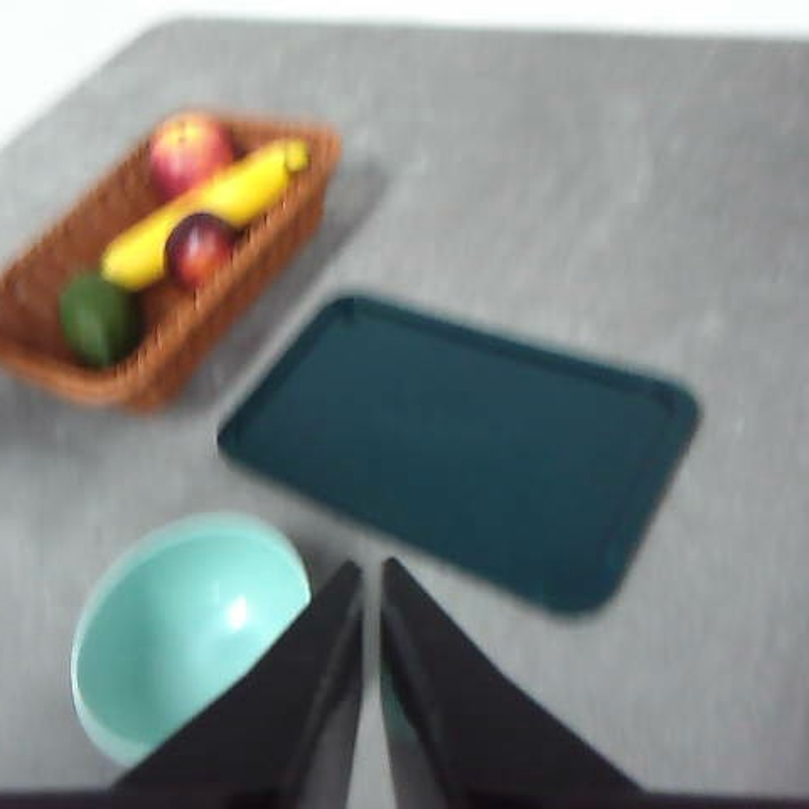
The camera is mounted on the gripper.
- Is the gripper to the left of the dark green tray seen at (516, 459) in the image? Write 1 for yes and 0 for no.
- 1
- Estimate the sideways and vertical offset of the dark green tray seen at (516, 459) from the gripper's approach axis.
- 8.6 cm right / 11.8 cm down
